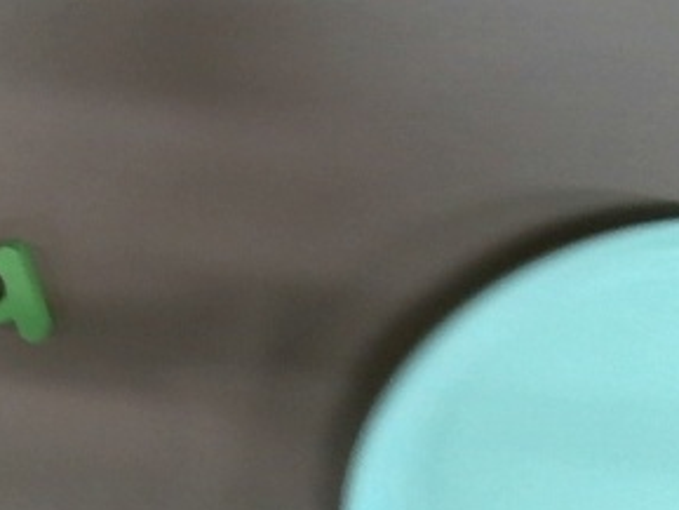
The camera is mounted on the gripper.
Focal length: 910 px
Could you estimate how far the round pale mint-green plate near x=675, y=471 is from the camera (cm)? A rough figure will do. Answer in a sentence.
The distance from the camera to the round pale mint-green plate near x=675, y=471 is 31cm.

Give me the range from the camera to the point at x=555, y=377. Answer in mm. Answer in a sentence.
The camera is separated from the point at x=555, y=377 by 296mm.

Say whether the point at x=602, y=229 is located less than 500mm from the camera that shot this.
yes

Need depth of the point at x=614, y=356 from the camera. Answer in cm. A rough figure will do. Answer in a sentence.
In camera coordinates, the point at x=614, y=356 has a depth of 30cm.

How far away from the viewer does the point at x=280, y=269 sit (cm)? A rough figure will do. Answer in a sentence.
The estimated depth of the point at x=280, y=269 from the camera is 28cm.

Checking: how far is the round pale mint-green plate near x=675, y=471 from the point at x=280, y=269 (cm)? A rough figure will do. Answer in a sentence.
The segment joining the round pale mint-green plate near x=675, y=471 and the point at x=280, y=269 has a length of 14cm.

